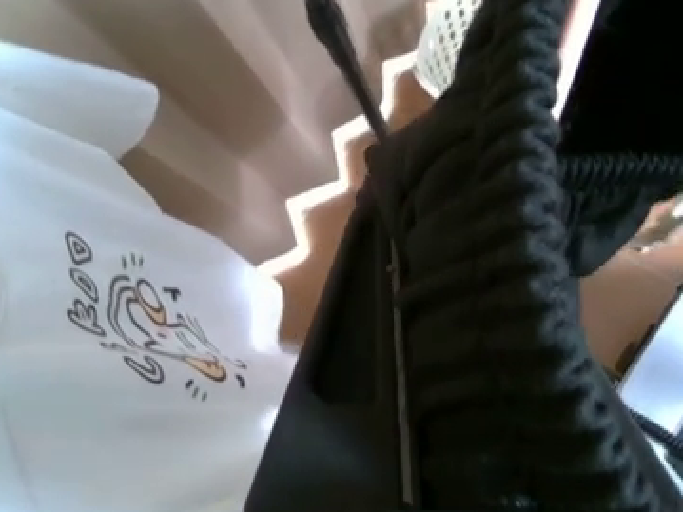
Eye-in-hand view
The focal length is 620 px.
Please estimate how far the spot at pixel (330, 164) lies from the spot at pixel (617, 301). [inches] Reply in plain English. Estimated: 25.6 in.
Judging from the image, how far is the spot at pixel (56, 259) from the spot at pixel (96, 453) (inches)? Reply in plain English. 7.1 in
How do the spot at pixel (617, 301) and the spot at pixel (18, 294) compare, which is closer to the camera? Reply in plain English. Going with the spot at pixel (18, 294).
